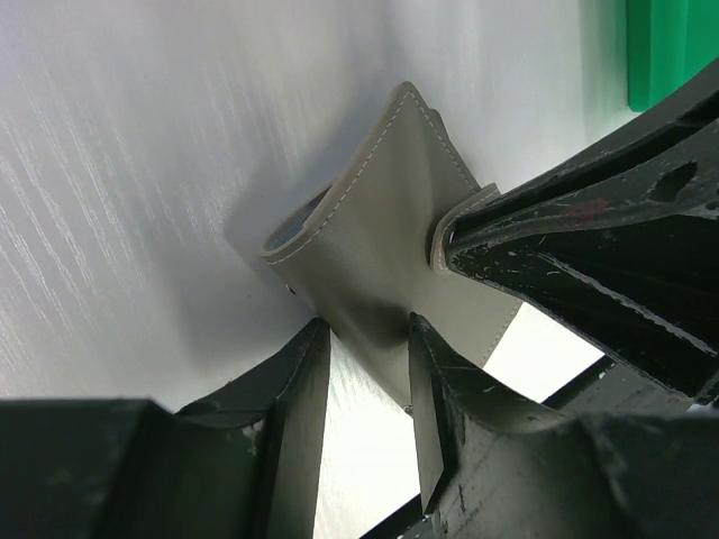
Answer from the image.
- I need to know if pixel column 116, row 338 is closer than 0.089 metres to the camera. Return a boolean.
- false
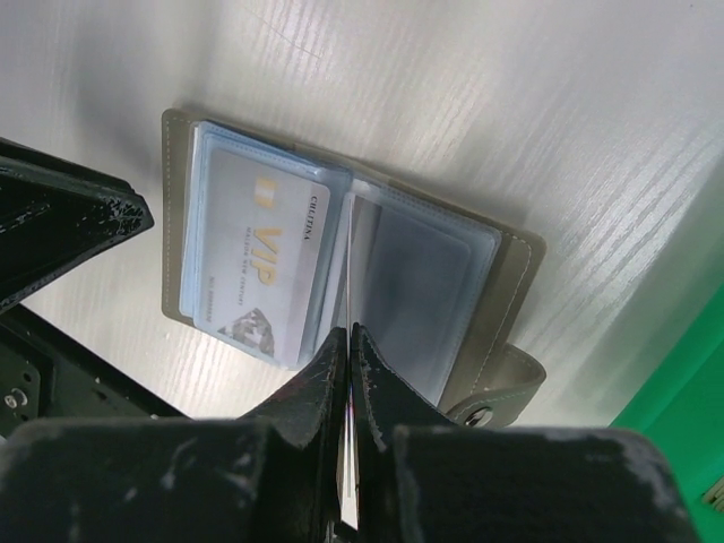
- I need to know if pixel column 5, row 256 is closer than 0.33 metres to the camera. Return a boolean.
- true
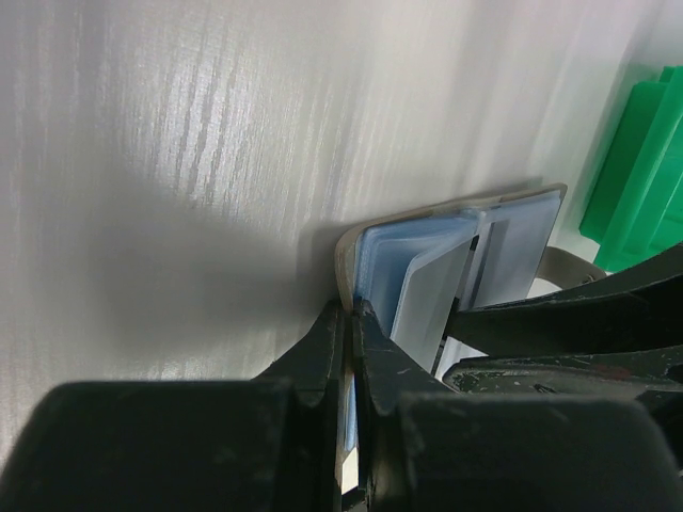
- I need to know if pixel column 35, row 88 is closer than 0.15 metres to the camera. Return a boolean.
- true
